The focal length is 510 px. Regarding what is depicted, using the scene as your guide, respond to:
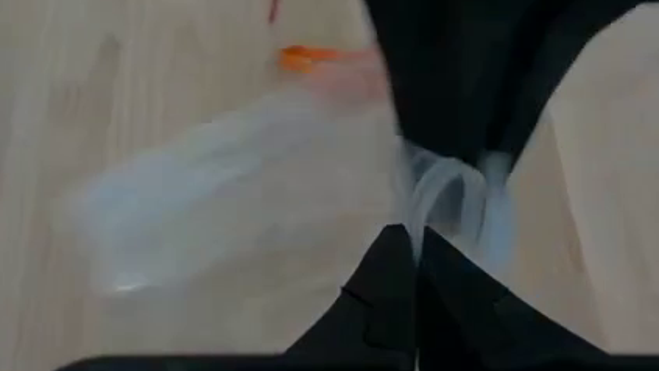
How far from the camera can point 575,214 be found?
0.291m

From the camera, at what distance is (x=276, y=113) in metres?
0.277

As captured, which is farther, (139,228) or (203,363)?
(139,228)

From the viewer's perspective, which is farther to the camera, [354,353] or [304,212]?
[304,212]

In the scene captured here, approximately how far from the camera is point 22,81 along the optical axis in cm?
25.6

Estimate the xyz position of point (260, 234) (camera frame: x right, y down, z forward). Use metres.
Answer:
(-0.033, 0.024, 0.251)

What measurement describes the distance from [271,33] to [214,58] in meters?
0.038

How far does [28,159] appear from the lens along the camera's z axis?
24.3 centimetres

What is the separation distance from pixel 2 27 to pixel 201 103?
0.107m

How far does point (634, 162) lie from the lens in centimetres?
31.4

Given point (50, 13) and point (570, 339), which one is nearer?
point (570, 339)

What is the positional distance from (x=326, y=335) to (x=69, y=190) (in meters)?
0.216

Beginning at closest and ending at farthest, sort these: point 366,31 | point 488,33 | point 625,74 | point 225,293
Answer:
point 488,33
point 225,293
point 366,31
point 625,74

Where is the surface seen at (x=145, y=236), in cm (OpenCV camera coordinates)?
(-8.4, 2.3, 24.0)

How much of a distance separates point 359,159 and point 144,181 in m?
0.109

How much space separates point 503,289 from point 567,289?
0.227 meters

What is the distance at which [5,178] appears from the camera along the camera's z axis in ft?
0.781

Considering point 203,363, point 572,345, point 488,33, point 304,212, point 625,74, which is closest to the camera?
point 203,363

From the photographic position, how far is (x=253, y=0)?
300 mm

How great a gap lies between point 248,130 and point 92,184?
78mm

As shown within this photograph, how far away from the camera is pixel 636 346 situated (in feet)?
0.874

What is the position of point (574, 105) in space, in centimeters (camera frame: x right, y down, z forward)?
(16.2, -5.3, 32.1)

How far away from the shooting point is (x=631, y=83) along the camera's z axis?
1.111ft
